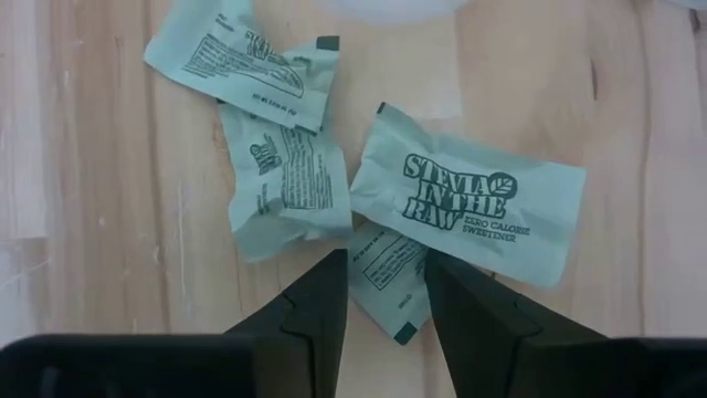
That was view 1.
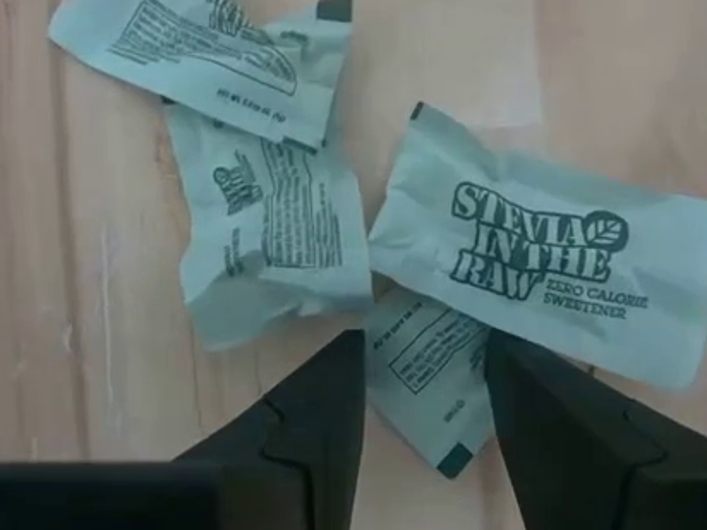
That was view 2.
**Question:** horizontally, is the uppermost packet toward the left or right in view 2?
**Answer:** Left

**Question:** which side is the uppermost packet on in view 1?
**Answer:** Left

